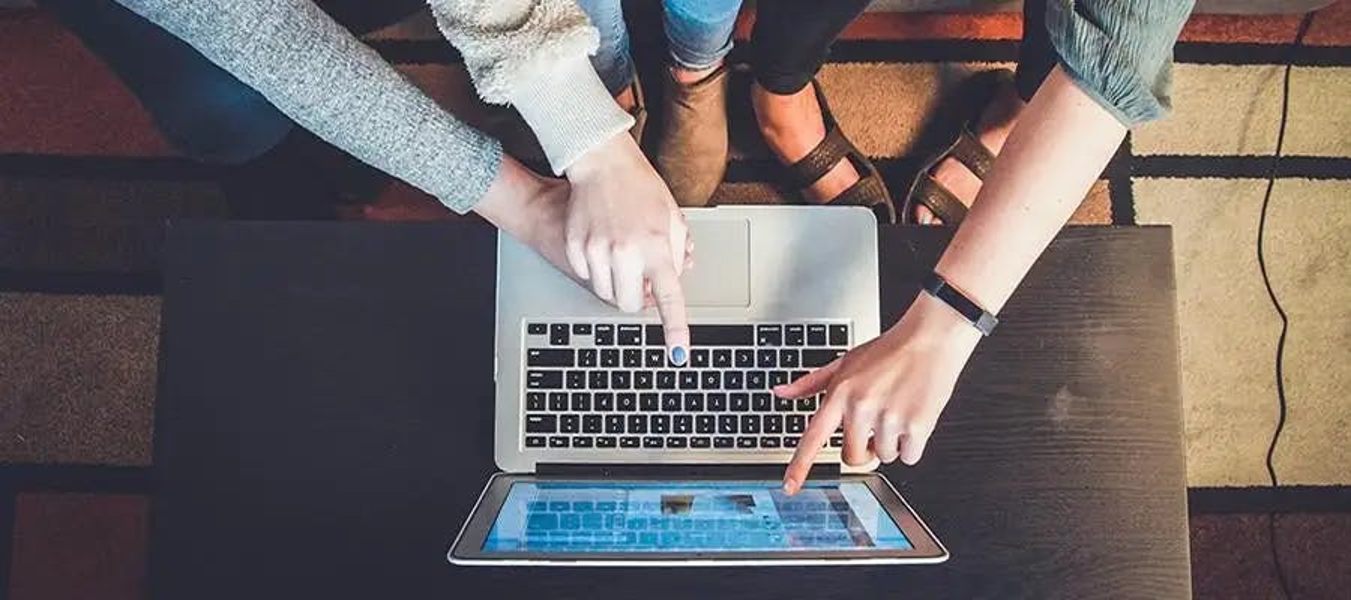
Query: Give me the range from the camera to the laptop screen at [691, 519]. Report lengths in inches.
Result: Close to 43.0 inches.
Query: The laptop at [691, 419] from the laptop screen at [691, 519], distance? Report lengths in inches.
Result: It's about 4.8 inches.
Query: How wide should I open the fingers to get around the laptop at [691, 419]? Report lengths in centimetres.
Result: Best guess: 27.6 centimetres.
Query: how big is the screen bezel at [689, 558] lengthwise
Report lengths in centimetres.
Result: It's 33.2 centimetres long.
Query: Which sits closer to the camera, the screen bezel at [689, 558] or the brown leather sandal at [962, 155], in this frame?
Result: The screen bezel, I think.
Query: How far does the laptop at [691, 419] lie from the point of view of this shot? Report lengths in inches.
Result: Roughly 47.1 inches from the viewpoint.
